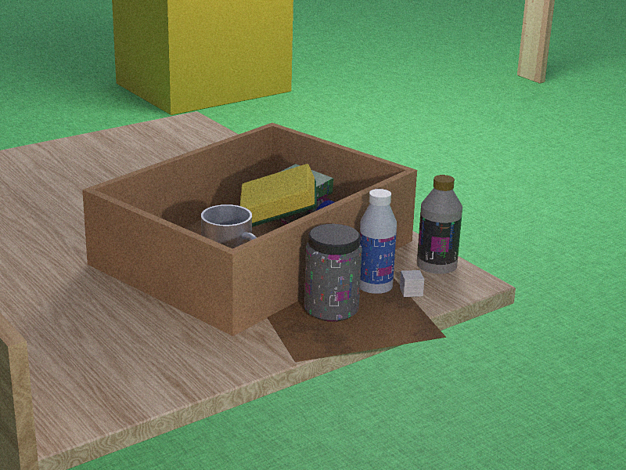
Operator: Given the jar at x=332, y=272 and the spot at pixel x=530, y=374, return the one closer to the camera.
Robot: the jar at x=332, y=272
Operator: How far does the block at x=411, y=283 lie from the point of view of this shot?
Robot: about 1.56 metres
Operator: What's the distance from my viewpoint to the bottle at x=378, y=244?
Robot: about 1.54 metres
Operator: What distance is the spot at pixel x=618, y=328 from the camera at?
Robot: about 2.78 metres
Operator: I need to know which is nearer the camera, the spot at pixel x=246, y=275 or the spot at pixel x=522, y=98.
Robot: the spot at pixel x=246, y=275
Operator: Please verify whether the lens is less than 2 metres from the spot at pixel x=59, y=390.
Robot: yep
